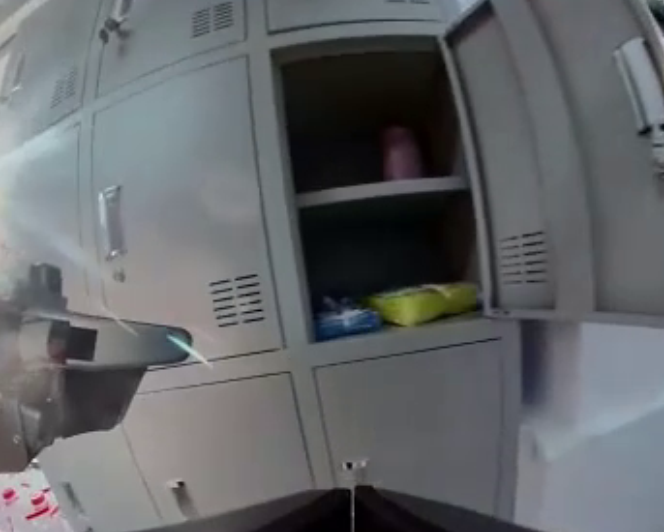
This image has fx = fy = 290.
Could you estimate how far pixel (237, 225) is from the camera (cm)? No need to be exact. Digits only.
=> 37
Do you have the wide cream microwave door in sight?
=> No.
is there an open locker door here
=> Yes.
